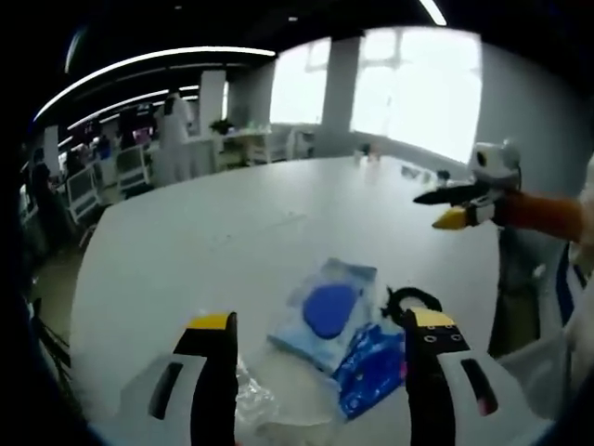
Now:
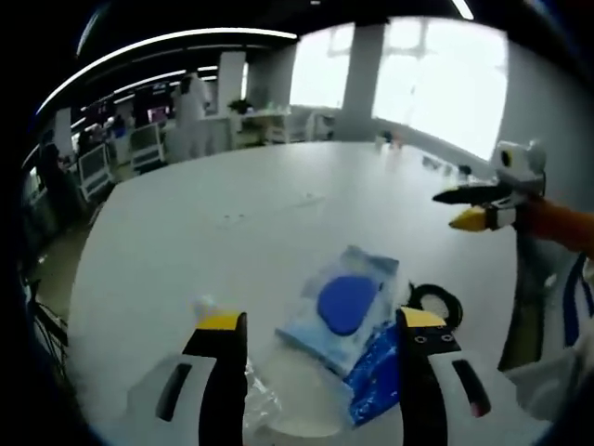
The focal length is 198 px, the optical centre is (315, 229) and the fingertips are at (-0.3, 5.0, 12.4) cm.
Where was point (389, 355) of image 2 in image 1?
[372, 352]
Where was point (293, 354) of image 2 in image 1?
[284, 357]
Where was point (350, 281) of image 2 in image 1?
[331, 289]
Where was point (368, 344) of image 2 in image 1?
[351, 344]
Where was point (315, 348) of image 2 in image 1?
[303, 349]
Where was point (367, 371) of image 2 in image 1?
[351, 368]
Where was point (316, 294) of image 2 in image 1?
[300, 303]
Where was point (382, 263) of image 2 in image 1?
[361, 271]
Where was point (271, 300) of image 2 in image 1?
[260, 310]
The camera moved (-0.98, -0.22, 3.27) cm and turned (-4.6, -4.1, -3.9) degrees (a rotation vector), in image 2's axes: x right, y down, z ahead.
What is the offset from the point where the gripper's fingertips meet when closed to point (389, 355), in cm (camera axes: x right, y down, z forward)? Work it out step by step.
Match in image 1: (372, 352)
Lens distortion: too large to triangulate
Depth by eye ≈ 19.0 cm
Right of the camera ≈ 8.8 cm
Down from the camera ≈ 15.1 cm
Offset = (right, down, depth) - fingertips = (8.8, 15.1, 19.0) - (-0.3, 5.0, 12.4) = (9.1, 10.1, 6.6) cm
Between the fingers? no
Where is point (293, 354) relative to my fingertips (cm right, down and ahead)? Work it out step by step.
Match in image 1: (284, 357)
Lens distortion: too large to triangulate
Depth by eye ≈ 21.2 cm
Right of the camera ≈ -2.8 cm
Down from the camera ≈ 15.7 cm
Offset = (right, down, depth) - fingertips = (-2.8, 15.7, 21.2) - (-0.3, 5.0, 12.4) = (-2.5, 10.7, 8.8) cm
Between the fingers? no
